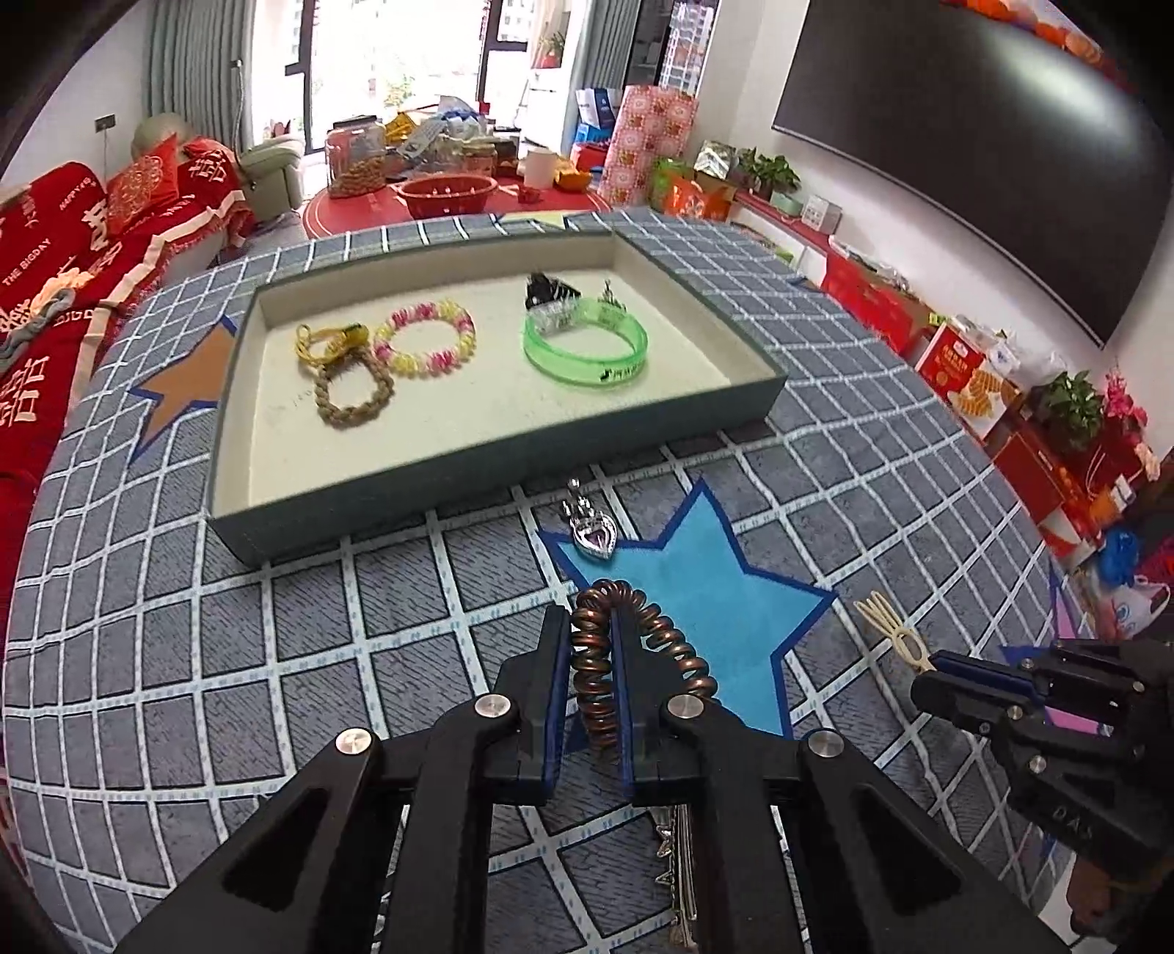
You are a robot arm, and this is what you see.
(1) Which way, right or left, should you tell someone standing in front of the camera and facing it to turn so the shallow grey-rimmed tray at pixel x=291, y=481 is straight ahead?
Options: left | right
Solution: right
(2) Would the test x > width / 2 evaluate to true for the shallow grey-rimmed tray at pixel x=291, y=481?
Options: yes | no
Solution: no
